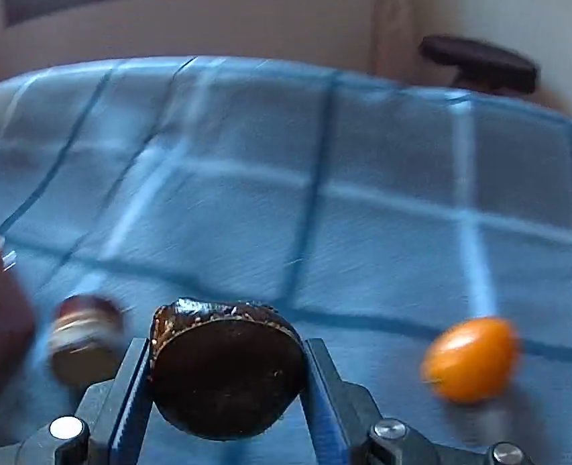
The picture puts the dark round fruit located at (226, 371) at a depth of 4 inches.
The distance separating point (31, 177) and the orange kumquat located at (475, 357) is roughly 13 inches.
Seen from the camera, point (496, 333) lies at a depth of 6 inches.
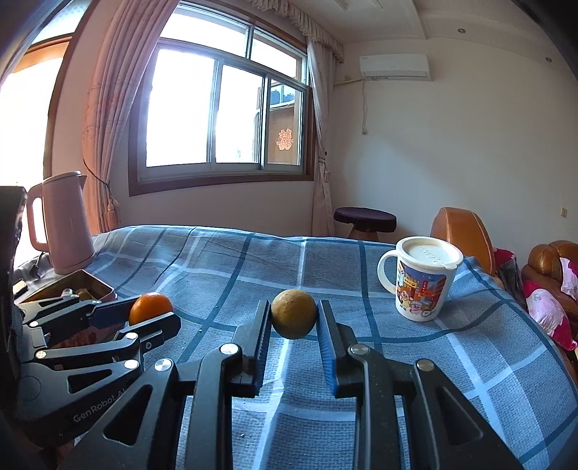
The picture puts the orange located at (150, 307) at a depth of 5 inches.
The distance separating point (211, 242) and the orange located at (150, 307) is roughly 11 inches.
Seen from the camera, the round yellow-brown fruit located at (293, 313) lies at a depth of 4 inches.
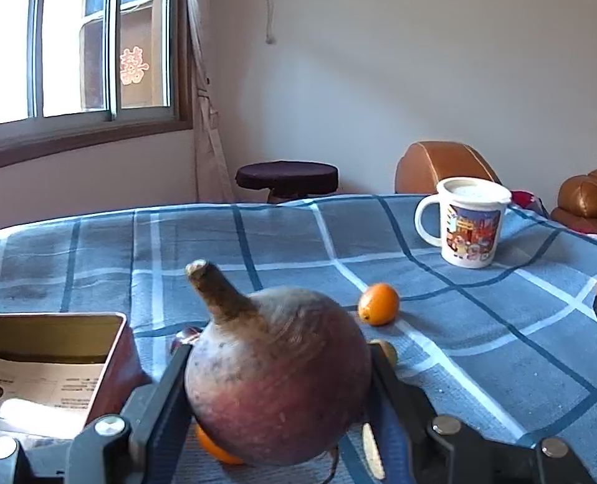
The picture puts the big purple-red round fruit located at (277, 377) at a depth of 3 inches.
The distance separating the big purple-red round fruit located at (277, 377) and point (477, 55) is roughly 107 inches.
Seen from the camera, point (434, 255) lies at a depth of 19 inches.
